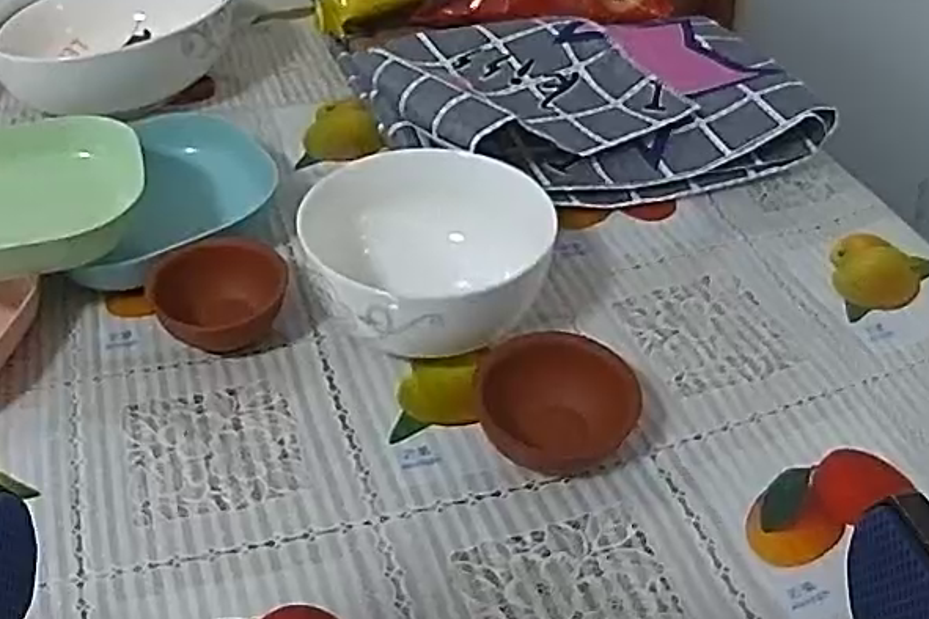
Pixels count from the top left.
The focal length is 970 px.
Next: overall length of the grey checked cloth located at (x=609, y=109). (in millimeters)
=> about 280 mm
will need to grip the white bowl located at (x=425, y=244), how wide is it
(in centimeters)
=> about 11.8 cm
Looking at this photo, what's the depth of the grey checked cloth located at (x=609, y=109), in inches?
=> about 23.8 in
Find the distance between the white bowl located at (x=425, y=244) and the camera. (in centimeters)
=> about 49.9 cm
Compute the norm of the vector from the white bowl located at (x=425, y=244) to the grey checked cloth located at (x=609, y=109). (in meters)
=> about 0.177 m
